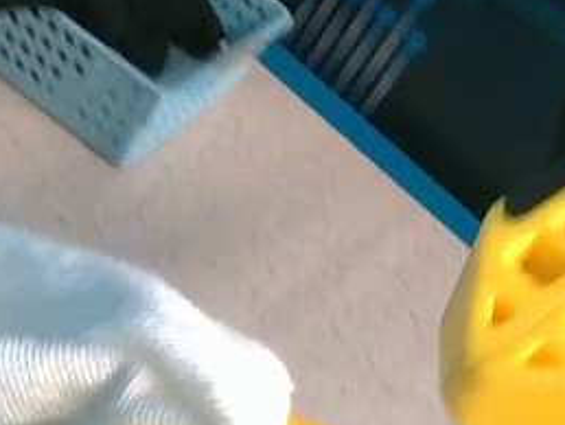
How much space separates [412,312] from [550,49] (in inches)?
10.03

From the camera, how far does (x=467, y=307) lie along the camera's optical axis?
16.1cm

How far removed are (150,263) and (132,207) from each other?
4.9 centimetres

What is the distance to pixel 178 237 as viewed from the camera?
0.588 meters

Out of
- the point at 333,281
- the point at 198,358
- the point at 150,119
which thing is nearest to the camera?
the point at 198,358

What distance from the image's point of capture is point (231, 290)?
57.7 centimetres

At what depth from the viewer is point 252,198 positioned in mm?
657

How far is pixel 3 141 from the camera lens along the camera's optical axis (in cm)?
56.8

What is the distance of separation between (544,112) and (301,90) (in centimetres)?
22.1

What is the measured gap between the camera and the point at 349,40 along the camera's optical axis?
0.815m

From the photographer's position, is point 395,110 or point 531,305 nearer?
point 531,305

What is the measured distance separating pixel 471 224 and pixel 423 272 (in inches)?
4.78

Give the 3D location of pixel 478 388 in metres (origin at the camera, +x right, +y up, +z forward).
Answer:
(0.034, -0.030, 0.152)

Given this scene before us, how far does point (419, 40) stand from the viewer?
30.58 inches

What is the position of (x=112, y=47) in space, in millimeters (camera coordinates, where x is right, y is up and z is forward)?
(-117, 114, 574)

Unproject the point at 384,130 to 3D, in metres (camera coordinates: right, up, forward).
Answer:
(0.098, 0.080, 0.828)

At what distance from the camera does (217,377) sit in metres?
0.082

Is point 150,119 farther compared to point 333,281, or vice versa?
point 333,281

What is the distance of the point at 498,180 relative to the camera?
0.784m

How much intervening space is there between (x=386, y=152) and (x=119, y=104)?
1.042 ft

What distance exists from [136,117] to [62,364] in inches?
19.40

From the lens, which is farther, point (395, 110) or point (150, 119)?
point (395, 110)

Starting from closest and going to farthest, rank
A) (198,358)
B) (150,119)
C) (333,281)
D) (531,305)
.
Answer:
1. (198,358)
2. (531,305)
3. (150,119)
4. (333,281)
